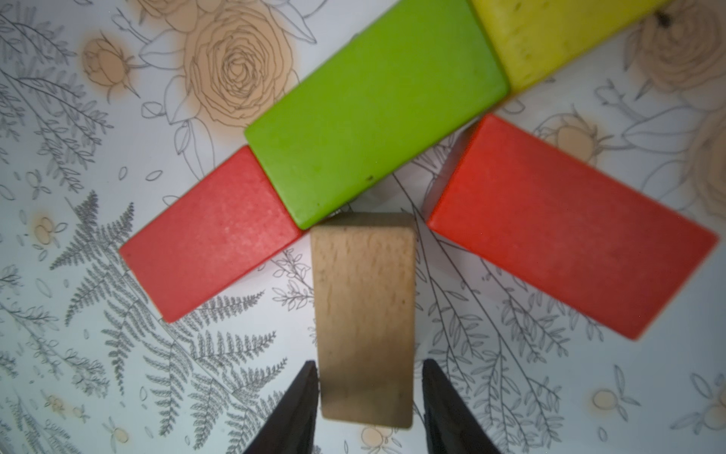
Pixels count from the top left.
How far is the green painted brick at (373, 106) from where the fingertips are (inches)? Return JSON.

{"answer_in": 3.4}

